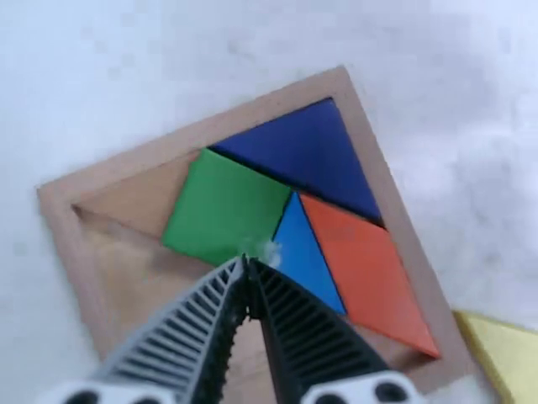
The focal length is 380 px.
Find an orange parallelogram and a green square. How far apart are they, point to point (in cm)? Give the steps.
Orange parallelogram: at (370, 269), depth: about 13.8 cm
Green square: at (223, 203), depth: about 13.8 cm
Offset across the image: about 5.9 cm
Depth offset = 13.8 - 13.8 = 0.0 cm
Straight-line distance = sqrt(offset across the image^2 + depth offset^2) = sqrt(5.9^2 + 0.0^2) = 5.9 cm
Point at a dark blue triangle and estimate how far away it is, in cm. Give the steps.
Position in the image: (303, 155)
Edges: (296, 187), (333, 101)
Span in the image = sqrt((333 - 296)^2 + (187 - 101)^2) = 94 px
Real span: about 3.6 cm
Distance = focal length * real span / span in the image = 380 * 3.6 / 94 = 14.6 cm
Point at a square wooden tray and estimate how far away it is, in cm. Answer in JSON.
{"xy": [59, 206], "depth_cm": 13.6}
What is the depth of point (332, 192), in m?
0.140
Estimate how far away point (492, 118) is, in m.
0.157
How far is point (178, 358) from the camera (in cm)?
8.5
